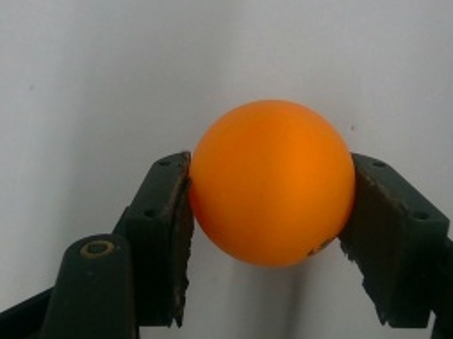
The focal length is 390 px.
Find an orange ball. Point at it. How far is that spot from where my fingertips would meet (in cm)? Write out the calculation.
Where the fingertips would meet: at (266, 184), depth ~ 11.4 cm
Orange ball: at (271, 172), depth ~ 7.4 cm
Ahead = object depth - fingertip depth = 7.4 - 11.4 = -4.0 cm
Right of the fingertips ~ -0.2 cm
Down from the fingertips ~ -0.5 cm
Straight-line distance = sqrt(ahead**2 + right**2 + down**2) = sqrt((-4.0)**2 + (-0.2)**2 + (-0.5)**2) = 4.0 cm
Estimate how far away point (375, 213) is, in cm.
7.9
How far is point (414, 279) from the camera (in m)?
0.069
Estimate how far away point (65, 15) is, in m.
0.161
